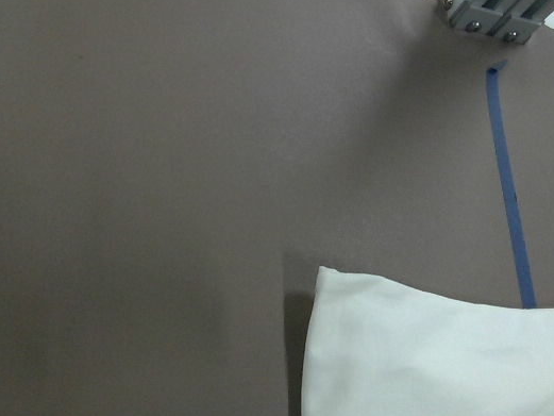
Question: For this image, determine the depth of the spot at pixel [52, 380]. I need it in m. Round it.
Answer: 0.21

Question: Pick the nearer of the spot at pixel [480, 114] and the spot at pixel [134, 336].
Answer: spot at pixel [134, 336]

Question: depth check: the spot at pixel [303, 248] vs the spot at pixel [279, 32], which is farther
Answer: spot at pixel [279, 32]

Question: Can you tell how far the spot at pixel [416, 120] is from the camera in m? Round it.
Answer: 0.33

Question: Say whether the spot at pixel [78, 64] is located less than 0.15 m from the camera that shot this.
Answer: no

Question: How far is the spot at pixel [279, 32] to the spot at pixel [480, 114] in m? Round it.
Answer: 0.15

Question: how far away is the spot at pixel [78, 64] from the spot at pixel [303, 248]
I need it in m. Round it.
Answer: 0.16

